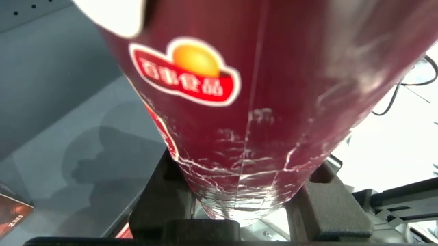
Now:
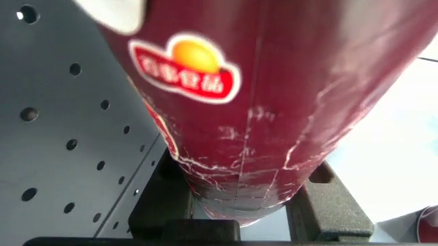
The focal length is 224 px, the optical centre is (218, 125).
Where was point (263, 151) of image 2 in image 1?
on the gripper
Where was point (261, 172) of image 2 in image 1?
on the gripper
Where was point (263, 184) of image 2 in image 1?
on the gripper
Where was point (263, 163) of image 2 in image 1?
on the gripper
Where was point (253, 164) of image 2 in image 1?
on the gripper
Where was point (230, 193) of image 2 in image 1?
on the gripper
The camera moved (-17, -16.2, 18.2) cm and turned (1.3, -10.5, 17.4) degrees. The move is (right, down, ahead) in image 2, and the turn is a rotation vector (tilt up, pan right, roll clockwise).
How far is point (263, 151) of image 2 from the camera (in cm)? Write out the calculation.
Match in image 1: it moves with the camera, so can't triangulate
Estimated depth ≈ 5.0 cm
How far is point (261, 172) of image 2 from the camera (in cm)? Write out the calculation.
Match in image 1: it moves with the camera, so can't triangulate
Estimated depth ≈ 5.8 cm
